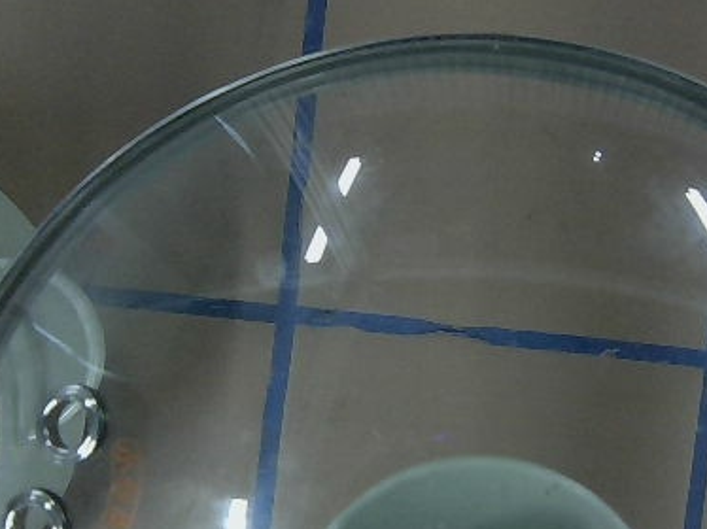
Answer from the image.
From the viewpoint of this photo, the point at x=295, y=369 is 0.46 metres away.
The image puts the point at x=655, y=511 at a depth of 0.47 metres.
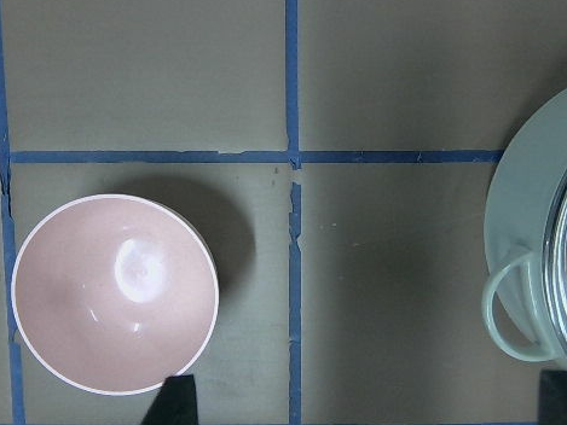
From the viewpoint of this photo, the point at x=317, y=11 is 0.44 metres away.
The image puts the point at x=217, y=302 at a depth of 0.41 metres.
